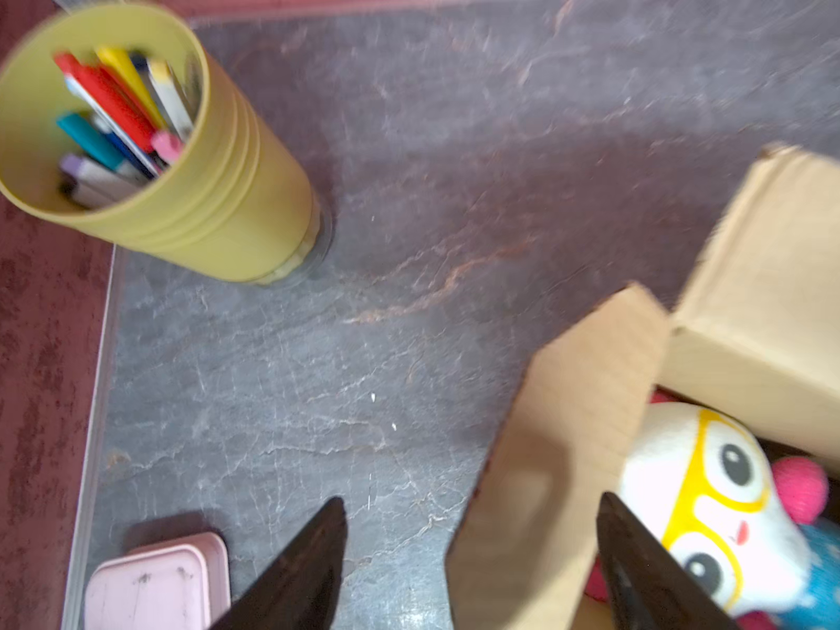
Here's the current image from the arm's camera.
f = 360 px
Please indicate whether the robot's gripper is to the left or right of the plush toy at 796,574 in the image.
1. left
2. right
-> 1
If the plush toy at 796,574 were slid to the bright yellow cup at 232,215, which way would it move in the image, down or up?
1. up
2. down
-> 1
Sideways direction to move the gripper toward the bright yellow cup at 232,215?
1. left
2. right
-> 1
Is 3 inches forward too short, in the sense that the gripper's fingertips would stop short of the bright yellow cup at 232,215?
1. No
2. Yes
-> 2
